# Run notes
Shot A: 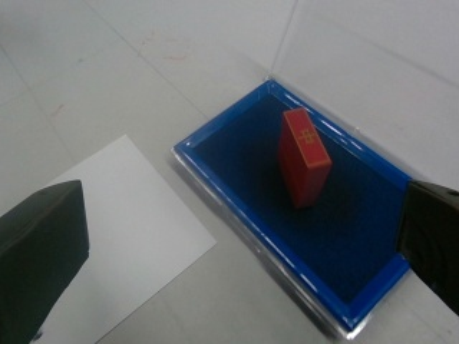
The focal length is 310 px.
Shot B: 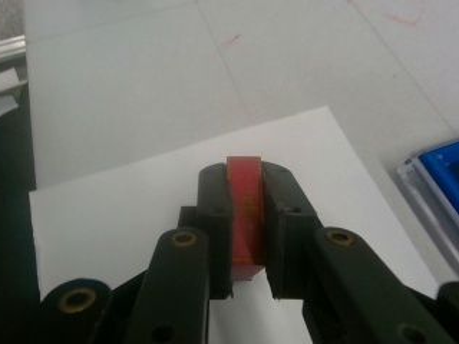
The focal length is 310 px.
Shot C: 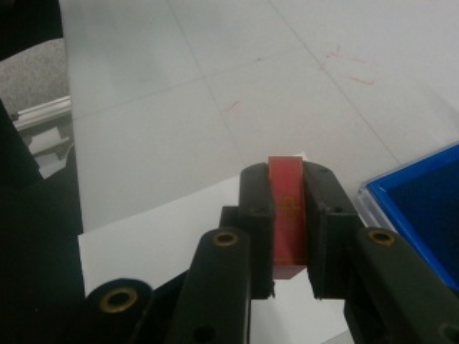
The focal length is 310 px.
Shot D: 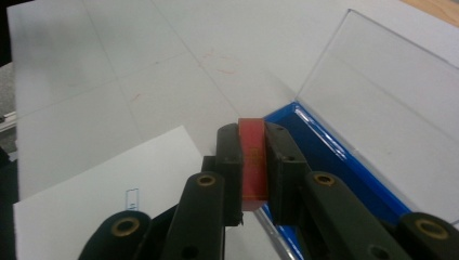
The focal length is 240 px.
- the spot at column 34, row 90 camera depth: 0.263 m.
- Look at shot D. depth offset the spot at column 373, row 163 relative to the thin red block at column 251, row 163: 0.103 m.
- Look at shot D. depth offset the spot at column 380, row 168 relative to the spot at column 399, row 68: -0.064 m.
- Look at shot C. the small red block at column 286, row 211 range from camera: 0.092 m.
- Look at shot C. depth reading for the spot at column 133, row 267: 0.180 m.
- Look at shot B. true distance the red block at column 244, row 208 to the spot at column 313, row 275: 0.029 m.
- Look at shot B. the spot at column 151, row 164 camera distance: 0.146 m.
